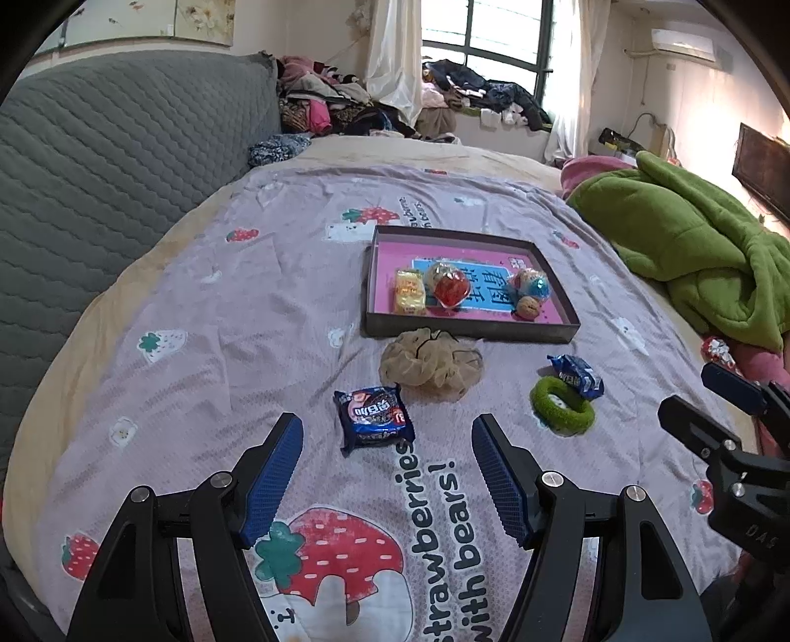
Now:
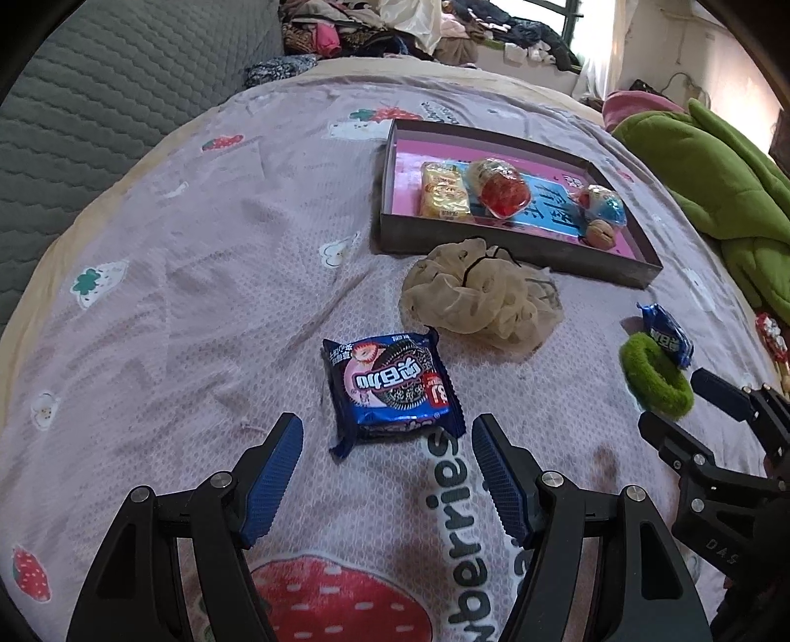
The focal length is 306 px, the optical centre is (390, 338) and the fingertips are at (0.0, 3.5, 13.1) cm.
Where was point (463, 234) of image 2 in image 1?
[418, 323]
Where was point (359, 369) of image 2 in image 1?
[356, 405]
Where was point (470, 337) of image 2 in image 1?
[421, 387]
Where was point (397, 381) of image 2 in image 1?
[377, 411]
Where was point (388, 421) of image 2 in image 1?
[372, 431]
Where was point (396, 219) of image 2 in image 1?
[376, 315]
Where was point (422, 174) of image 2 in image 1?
[395, 277]
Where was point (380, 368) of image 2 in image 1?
[367, 405]
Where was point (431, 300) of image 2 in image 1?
[397, 367]
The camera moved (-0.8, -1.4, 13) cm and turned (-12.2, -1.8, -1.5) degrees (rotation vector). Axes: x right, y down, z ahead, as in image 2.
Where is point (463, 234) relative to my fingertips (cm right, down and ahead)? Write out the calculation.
Same point in image 1: (418, 323)
Lens distortion: too large to triangulate
Depth ≈ 21.8 cm
Right of the camera ≈ 5.6 cm
Down from the camera ≈ -7.9 cm
From the fingertips = (right, down, depth) - fingertips = (5.6, -7.9, 21.8) - (0.0, 3.5, 13.1) = (5.6, -11.4, 8.7) cm
Between the fingers? no
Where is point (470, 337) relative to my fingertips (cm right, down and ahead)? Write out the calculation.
Same point in image 1: (421, 387)
Lens distortion: small
With the camera's turn undone = (421, 387) rotated by (12.2, 1.8, 1.5) degrees = (430, 322)
Shift in x = 430 - 470 = -40 px
Pixels from centre = 430 - 390 = 40 px
Depth = (focal length * move right - pixels from centre * move ahead) / shift = (306 * (-0.8) - 40 * 13) / (-40) = (-244.8 - 520) / (-40) = -764.8 / (-40) = 19.1 cm
Right of the camera = (x - centre x) * depth / focal length = (470 - 390) * 19.1 / 306 = 5.0 cm
Down from the camera = (y - centre y) * depth / focal length = (337 - 338) * 19.1 / 306 = -0.1 cm
From the fingertips = (right, down, depth) - fingertips = (5.0, -0.1, 19.1) - (0.0, 3.5, 13.1) = (5.0, -3.6, 6.0) cm
Between the fingers? no
